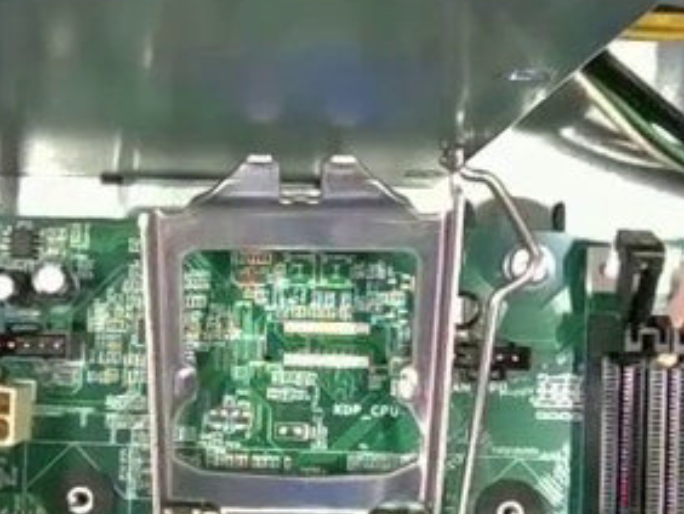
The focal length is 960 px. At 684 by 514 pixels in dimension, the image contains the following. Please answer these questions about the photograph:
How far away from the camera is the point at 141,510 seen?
16.4 centimetres

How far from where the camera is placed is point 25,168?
0.547 ft

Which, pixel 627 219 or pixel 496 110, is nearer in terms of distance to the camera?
pixel 496 110

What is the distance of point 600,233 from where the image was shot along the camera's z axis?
0.184 m

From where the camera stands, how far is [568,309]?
0.174 m

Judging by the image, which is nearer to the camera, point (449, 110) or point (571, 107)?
point (449, 110)

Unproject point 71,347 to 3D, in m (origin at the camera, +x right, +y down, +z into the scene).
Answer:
(-0.048, 0.016, 0.165)

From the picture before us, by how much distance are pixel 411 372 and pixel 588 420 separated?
0.107 ft

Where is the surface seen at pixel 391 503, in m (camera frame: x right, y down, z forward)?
(0.008, 0.043, 0.166)

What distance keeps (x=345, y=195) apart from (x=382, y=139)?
0.011 m

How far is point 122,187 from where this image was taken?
0.174 m

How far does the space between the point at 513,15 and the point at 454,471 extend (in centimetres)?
10.2

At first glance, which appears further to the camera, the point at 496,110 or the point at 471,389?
the point at 471,389

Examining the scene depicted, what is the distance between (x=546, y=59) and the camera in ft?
0.325

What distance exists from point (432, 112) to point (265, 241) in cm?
3.8

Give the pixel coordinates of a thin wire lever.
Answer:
(488, 347)

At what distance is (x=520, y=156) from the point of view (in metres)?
0.184

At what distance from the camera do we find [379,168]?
6.36 inches
